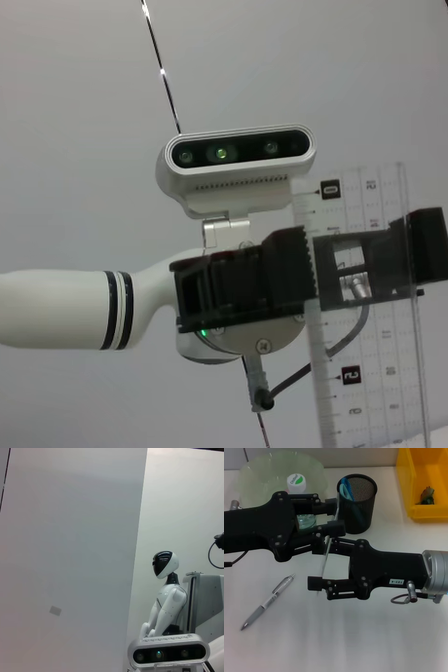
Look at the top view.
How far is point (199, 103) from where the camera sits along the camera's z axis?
0.77 meters

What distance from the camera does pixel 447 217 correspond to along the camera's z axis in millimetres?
794

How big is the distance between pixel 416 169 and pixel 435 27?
0.19 metres

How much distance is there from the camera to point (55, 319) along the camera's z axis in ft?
1.37

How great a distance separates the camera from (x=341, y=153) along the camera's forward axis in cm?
78.9

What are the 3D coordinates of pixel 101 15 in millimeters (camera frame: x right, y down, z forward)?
(-158, -267, 757)

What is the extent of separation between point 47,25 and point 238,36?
0.24 meters

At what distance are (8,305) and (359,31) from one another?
60.6 centimetres

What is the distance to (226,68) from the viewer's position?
2.560 feet

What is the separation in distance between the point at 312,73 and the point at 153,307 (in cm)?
45.8

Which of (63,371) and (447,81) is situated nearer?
(63,371)

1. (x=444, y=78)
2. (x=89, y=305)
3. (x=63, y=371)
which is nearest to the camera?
(x=89, y=305)

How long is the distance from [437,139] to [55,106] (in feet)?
1.65

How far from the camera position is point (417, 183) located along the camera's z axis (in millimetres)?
793

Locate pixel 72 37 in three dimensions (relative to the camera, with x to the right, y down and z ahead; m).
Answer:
(-0.193, -0.237, 0.751)

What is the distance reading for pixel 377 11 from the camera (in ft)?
2.64

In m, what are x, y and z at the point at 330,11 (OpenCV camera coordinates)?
(0.142, -0.285, 0.799)

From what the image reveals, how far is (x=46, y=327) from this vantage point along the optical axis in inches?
16.35

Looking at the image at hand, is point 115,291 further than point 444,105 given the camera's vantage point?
No

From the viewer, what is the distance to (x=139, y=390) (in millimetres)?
726

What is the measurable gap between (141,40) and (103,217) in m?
0.23

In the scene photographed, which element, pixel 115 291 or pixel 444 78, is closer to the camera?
pixel 115 291

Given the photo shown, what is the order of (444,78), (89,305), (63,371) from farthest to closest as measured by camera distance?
(444,78) → (63,371) → (89,305)
